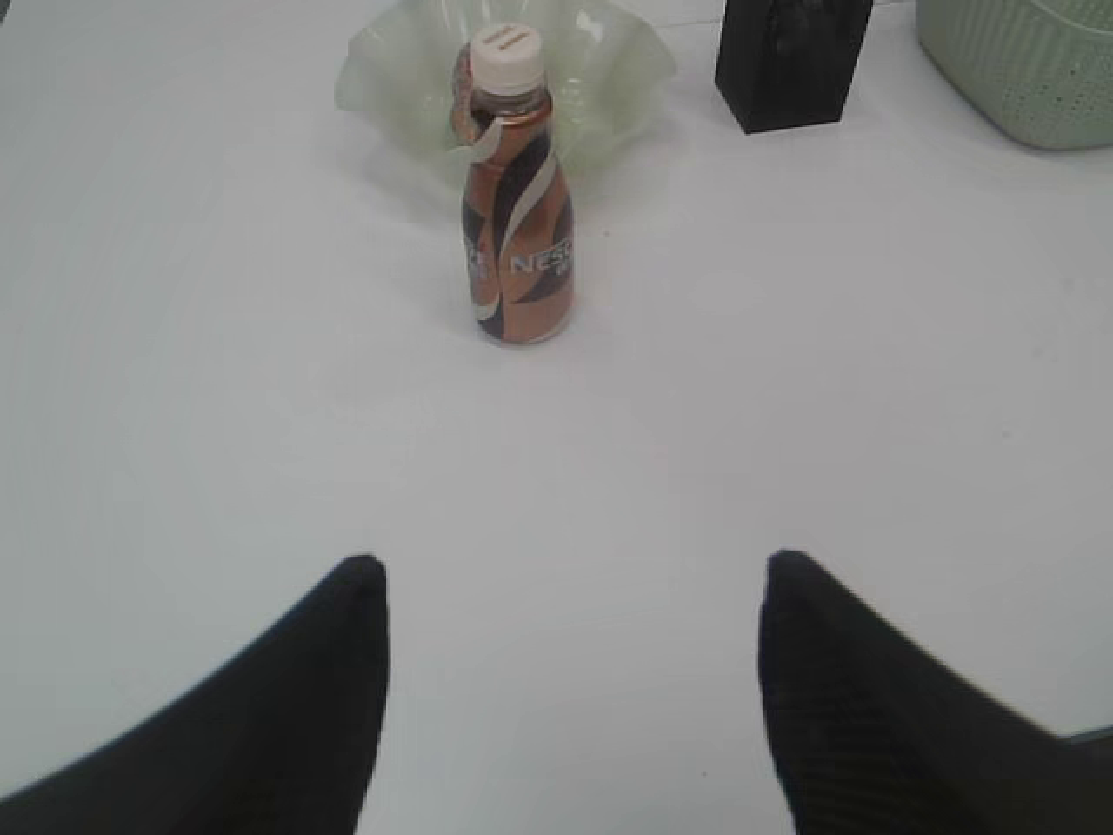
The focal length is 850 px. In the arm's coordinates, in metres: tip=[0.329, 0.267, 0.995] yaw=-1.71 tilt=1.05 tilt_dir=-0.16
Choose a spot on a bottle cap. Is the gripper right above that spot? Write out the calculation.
Bottle cap: at (508, 65)
Where the gripper would land: below the image
Gap right in the image ≈ -0.022 m
Gap up in the image ≈ 0.280 m
Image right, in the arm's axes = (cos(yaw), sin(yaw)) = (cos(-1.71), sin(-1.71)) = (-0.139, -0.990)
Image up, in the arm's axes = (-sin(yaw), cos(yaw)) = (0.990, -0.139)
Move = gap right × image right + gap up × image up = -0.022 × (-0.139, -0.990) + 0.280 × (0.990, -0.139) = (0.280, -0.017) m
New position = tip + move = (0.329, 0.267) + (0.280, -0.017) = (0.609, 0.250) m
Length of the move = √(0.280² + (-0.017)²) = 0.281 m
Lined up (within 0.02 m)? 0.281 ≥ 0.02, so no
